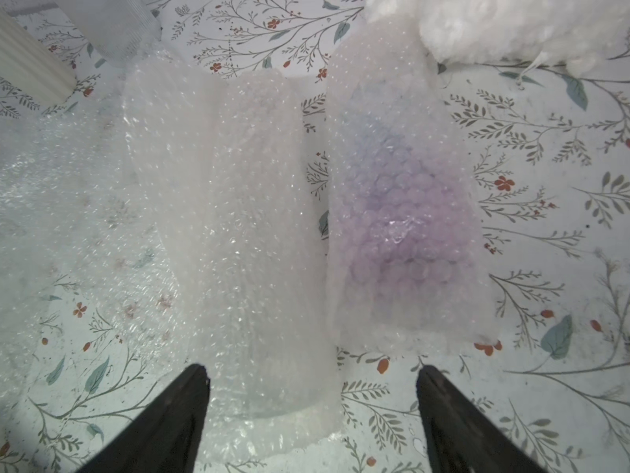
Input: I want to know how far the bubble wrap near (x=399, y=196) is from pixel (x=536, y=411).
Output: around 18.0 cm
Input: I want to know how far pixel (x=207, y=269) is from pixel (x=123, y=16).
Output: around 35.5 cm
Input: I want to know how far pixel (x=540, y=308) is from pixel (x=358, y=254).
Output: around 16.8 cm
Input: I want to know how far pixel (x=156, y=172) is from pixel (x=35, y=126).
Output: around 32.6 cm
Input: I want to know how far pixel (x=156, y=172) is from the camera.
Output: around 18.3 cm
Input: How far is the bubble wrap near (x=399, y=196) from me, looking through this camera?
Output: around 14.5 cm
